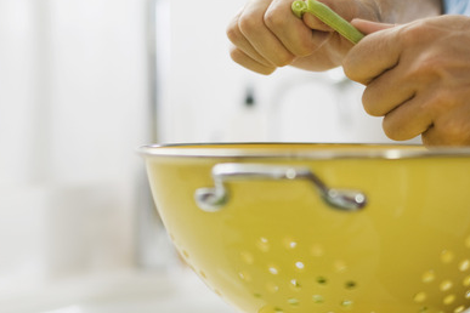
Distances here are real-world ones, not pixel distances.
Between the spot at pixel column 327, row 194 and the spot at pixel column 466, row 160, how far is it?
9.2 centimetres
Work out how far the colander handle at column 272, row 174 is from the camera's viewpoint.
77.0 centimetres
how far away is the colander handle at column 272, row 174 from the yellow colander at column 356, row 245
8.7 centimetres
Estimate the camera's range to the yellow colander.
82.7 centimetres
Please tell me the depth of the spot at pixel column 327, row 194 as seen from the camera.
79.7 centimetres
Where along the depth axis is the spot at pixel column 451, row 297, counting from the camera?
87.5 centimetres
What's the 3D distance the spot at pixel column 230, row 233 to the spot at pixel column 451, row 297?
14.8 centimetres
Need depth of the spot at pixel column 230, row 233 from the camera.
84.9 centimetres
